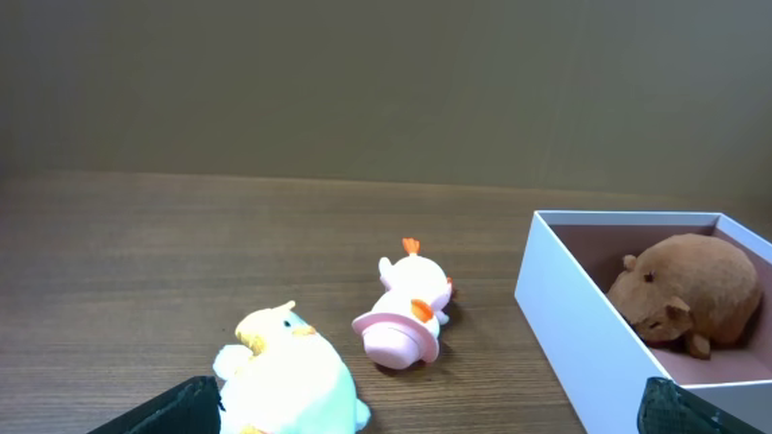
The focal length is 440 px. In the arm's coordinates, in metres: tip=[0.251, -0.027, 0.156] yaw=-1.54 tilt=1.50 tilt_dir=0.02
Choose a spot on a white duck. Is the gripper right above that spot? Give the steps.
White duck: at (290, 391)
Where the gripper would land: below the image
Error right in the image ~ -0.060 m
Error up in the image ~ 0.084 m
Image right, in the arm's axes = (cos(yaw), sin(yaw)) = (cos(-1.54), sin(-1.54)) = (0.031, -1.000)
Image up, in the arm's axes = (-sin(yaw), cos(yaw)) = (1.000, 0.031)
Move = error right * image right + error up * image up = -0.060 * (0.031, -1.000) + 0.084 * (1.000, 0.031) = (0.082, 0.063) m
Target = tip + move = (0.251, -0.027) + (0.082, 0.063) = (0.333, 0.036) m
Length of the move = sqrt(0.082**2 + 0.063**2) = 0.103 m
Lined up (within 0.02 m)? 0.103 >= 0.02, so no
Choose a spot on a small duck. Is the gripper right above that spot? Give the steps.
Small duck: at (404, 314)
Where the gripper would land: below the image
Error right in the image ~ -0.008 m
Error up in the image ~ 0.168 m
Image right, in the arm's axes = (cos(yaw), sin(yaw)) = (cos(-1.54), sin(-1.54)) = (0.031, -1.000)
Image up, in the arm's axes = (-sin(yaw), cos(yaw)) = (1.000, 0.031)
Move = error right * image right + error up * image up = -0.008 * (0.031, -1.000) + 0.168 * (1.000, 0.031) = (0.168, 0.013) m
Target = tip + move = (0.251, -0.027) + (0.168, 0.013) = (0.419, -0.014) m
Length of the move = sqrt(0.168**2 + 0.013**2) = 0.169 m
Lined up (within 0.02 m)? 0.169 >= 0.02, so no
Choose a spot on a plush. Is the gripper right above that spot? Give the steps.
Plush: at (687, 286)
Where the gripper would land: below the image
Error right in the image ~ 0.201 m
Error up in the image ~ 0.201 m
Image right, in the arm's axes = (cos(yaw), sin(yaw)) = (cos(-1.54), sin(-1.54)) = (0.031, -1.000)
Image up, in the arm's axes = (-sin(yaw), cos(yaw)) = (1.000, 0.031)
Move = error right * image right + error up * image up = 0.201 * (0.031, -1.000) + 0.201 * (1.000, 0.031) = (0.207, -0.195) m
Target = tip + move = (0.251, -0.027) + (0.207, -0.195) = (0.458, -0.222) m
Length of the move = sqrt(0.207**2 + (-0.195)**2) = 0.284 m
Lined up (within 0.02 m)? 0.284 >= 0.02, so no
